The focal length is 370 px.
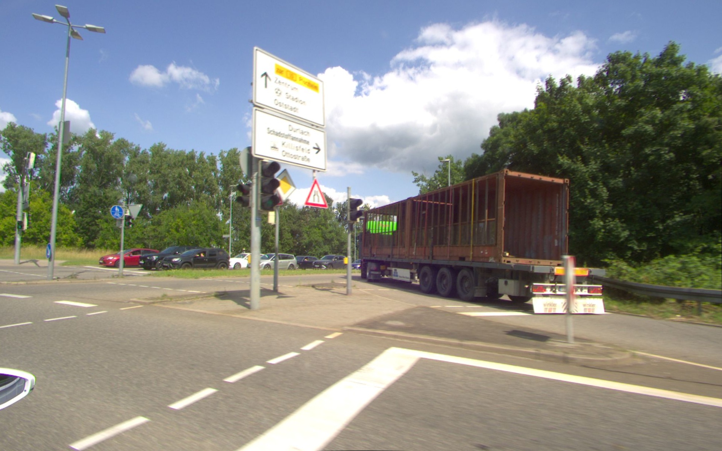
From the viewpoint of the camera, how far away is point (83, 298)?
9.77 m

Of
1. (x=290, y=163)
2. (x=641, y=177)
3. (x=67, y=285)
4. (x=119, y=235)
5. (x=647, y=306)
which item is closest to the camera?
(x=290, y=163)

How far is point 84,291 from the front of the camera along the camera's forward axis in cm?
1143

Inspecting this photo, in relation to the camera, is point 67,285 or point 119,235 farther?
point 119,235

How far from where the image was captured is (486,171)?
28.2m

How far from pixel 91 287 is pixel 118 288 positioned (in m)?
0.89

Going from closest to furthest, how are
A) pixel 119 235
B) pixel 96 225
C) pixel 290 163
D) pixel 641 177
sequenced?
pixel 290 163, pixel 641 177, pixel 119 235, pixel 96 225

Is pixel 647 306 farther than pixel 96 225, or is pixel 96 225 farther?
pixel 96 225

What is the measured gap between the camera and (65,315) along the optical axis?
7483mm

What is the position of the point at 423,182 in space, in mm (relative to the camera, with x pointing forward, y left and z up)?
(36702, -6178, 4772)

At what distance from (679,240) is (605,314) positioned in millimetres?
9544

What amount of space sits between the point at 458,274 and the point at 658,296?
546cm

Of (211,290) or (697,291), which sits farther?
(211,290)

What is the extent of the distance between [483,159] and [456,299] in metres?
17.4

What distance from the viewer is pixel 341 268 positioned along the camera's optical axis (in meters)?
34.7

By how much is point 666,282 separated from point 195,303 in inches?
514

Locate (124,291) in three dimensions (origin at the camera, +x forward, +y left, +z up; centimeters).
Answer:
(1148, 737, -178)

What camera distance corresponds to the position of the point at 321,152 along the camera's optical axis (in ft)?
32.2

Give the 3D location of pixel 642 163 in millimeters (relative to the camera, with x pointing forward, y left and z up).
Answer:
(17235, -13102, 3086)

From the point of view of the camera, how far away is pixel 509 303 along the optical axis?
12558mm

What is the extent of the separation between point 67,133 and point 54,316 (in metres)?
11.2

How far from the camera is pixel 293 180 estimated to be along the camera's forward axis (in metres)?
9.65

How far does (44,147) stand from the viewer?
7394cm
